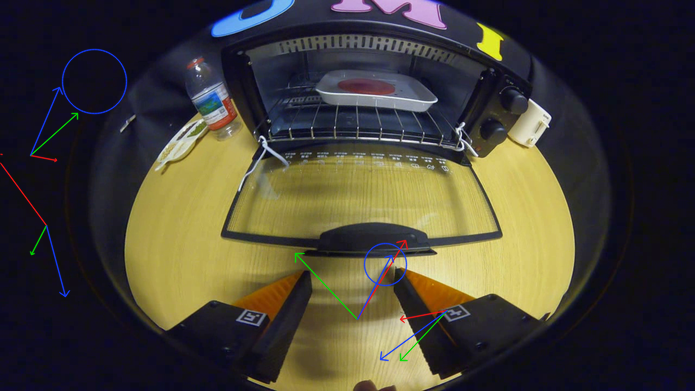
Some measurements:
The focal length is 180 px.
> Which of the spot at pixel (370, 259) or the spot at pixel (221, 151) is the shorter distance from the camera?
Pretty sure it's the spot at pixel (370, 259).
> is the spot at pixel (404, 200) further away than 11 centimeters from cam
Yes.
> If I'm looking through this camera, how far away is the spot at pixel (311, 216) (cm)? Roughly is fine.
The depth is 18 centimeters.
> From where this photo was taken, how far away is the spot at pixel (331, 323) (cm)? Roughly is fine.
The depth is 13 centimeters.
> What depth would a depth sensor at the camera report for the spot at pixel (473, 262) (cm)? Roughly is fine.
It's 16 centimeters away.
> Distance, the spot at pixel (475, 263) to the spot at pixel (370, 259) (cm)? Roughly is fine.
Around 13 centimeters.
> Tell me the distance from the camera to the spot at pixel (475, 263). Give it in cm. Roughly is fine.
I'd say 16 centimeters.
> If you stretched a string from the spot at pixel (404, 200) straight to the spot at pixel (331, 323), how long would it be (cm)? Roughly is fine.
It comes to 17 centimeters.
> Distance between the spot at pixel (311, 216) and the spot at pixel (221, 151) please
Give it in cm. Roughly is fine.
Somewhere around 22 centimeters.
